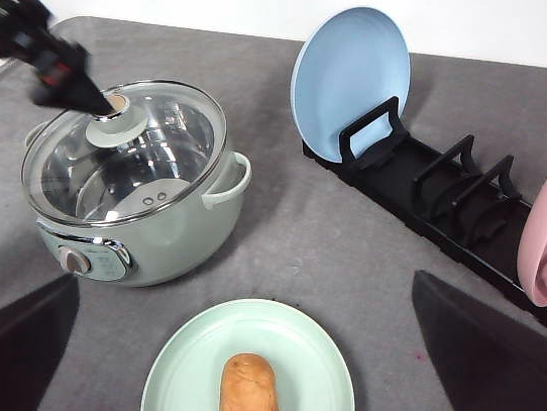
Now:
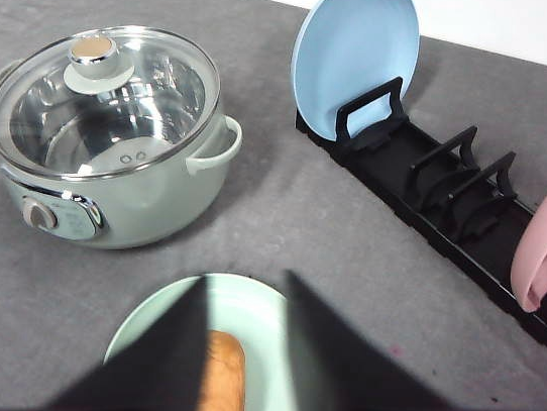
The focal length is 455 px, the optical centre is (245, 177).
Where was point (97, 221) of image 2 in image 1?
[127, 262]
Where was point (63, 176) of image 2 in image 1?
[92, 223]
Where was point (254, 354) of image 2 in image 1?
[284, 373]
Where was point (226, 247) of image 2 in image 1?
[248, 274]
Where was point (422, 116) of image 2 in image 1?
[423, 129]
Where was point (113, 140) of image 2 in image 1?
[135, 185]
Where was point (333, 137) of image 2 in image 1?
[339, 159]
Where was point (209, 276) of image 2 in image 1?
[235, 302]
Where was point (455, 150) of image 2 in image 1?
[456, 159]
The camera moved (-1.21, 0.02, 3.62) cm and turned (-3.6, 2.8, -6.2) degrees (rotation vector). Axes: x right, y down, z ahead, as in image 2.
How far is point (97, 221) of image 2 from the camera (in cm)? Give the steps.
In image 1: (127, 262)
Lens distortion: small
Without the rotation = (127, 262) rotated by (3.6, -2.8, 6.2) degrees = (97, 219)
Shift in y = 219 − 221 = -2 px, too small to triangulate
Estimated depth ≈ 43.6 cm
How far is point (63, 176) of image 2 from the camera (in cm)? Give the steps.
In image 1: (92, 223)
Lens distortion: small
Without the rotation = (92, 223) rotated by (3.6, -2.8, 6.2) degrees = (65, 177)
Shift in x = 65 − 63 = 2 px, too small to triangulate
Estimated depth ≈ 41.5 cm
